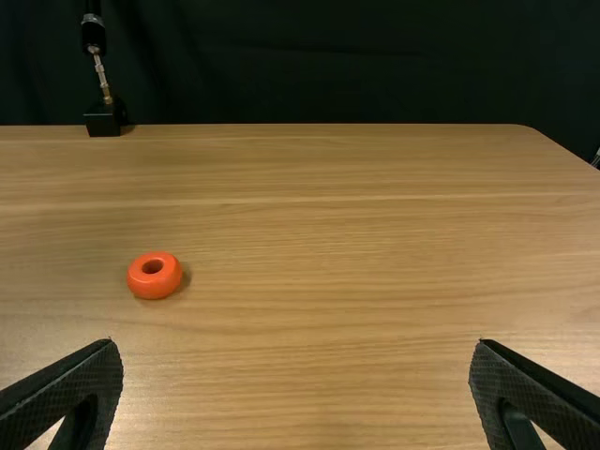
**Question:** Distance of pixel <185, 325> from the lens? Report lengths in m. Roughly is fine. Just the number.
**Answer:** 0.28

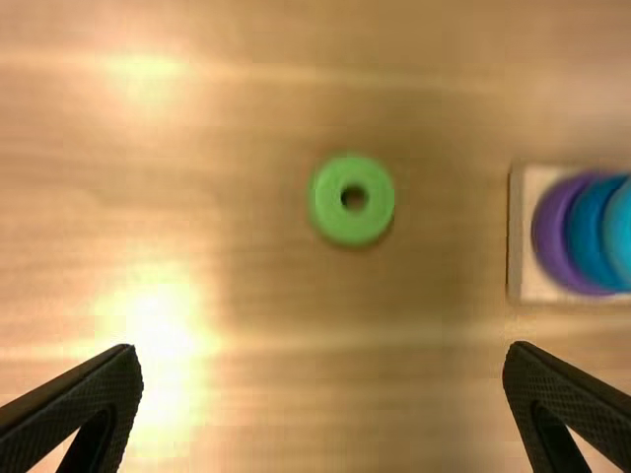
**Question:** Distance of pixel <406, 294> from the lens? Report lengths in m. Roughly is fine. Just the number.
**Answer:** 0.25

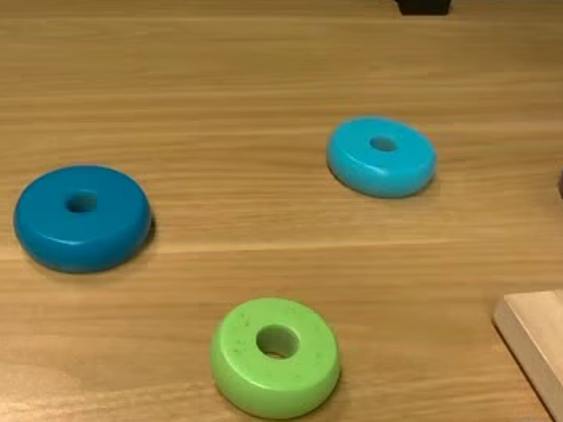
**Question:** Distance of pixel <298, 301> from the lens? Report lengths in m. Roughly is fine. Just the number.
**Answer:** 0.29

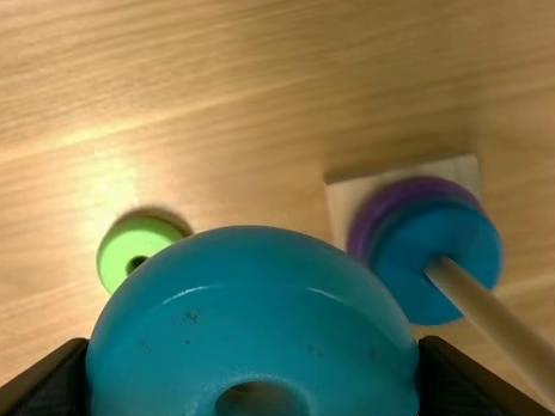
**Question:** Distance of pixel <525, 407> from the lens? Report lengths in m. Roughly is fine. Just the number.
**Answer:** 0.06

